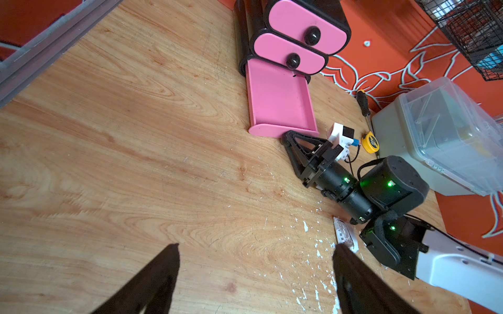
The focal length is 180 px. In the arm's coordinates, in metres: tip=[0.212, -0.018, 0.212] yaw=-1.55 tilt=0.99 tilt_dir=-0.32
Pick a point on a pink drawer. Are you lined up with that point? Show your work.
Pink drawer: at (273, 48)
Going straight down, the gripper lands at: (191, 245)
Offset right in the image ≈ 0.100 m
Offset up in the image ≈ 0.343 m
Image right, in the arm's axes = (cos(yaw), sin(yaw)) = (cos(-1.55), sin(-1.55)) = (0.021, -1.000)
Image up, in the arm's axes = (-sin(yaw), cos(yaw)) = (1.000, 0.021)
Move = offset right × image right + offset up × image up = 0.100 × (0.021, -1.000) + 0.343 × (1.000, 0.021) = (0.345, -0.093) m
Target = tip + move = (0.212, -0.018) + (0.345, -0.093) = (0.557, -0.111) m
Length of the move = √(0.345² + (-0.093)²) = 0.357 m
Lined up (within 0.02 m)? 0.357 ≥ 0.02, so no
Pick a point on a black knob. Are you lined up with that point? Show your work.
Black knob: at (313, 34)
Going straight down, the gripper lands at: (191, 245)
Offset right in the image ≈ 0.148 m
Offset up in the image ≈ 0.334 m
Image right, in the arm's axes = (cos(yaw), sin(yaw)) = (cos(-1.55), sin(-1.55)) = (0.021, -1.000)
Image up, in the arm's axes = (-sin(yaw), cos(yaw)) = (1.000, 0.021)
Move = offset right × image right + offset up × image up = 0.148 × (0.021, -1.000) + 0.334 × (1.000, 0.021) = (0.337, -0.141) m
Target = tip + move = (0.212, -0.018) + (0.337, -0.141) = (0.549, -0.159) m
Length of the move = √(0.337² + (-0.141)²) = 0.365 m
Lined up (within 0.02 m)? 0.365 ≥ 0.02, so no
